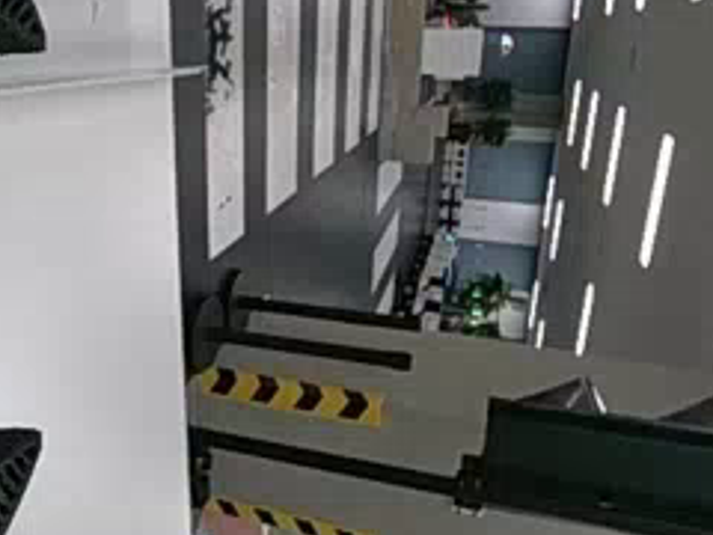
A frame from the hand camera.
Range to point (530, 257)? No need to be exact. Roughly 16.0 metres
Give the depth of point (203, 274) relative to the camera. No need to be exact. Roughly 2.7 metres
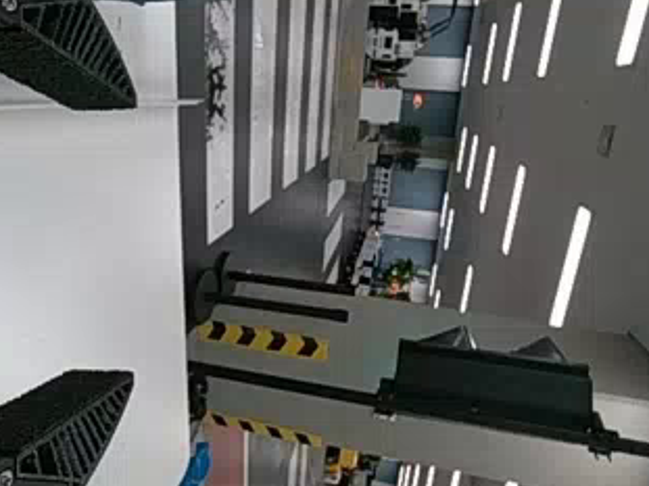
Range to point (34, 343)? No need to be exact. Roughly 0.5 metres
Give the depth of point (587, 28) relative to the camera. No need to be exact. Roughly 4.6 metres
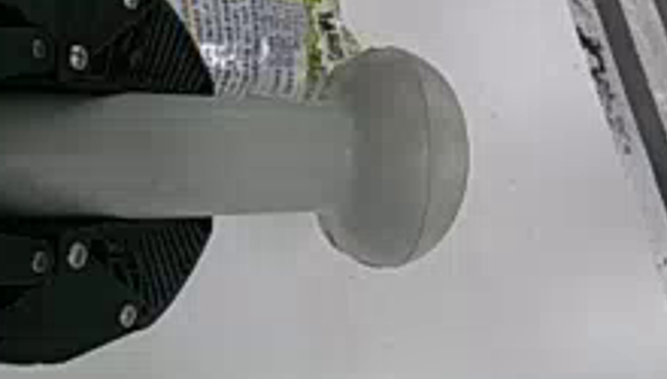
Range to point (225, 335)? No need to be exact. Roughly 0.3 metres
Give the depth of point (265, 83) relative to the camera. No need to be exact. Roughly 0.3 metres
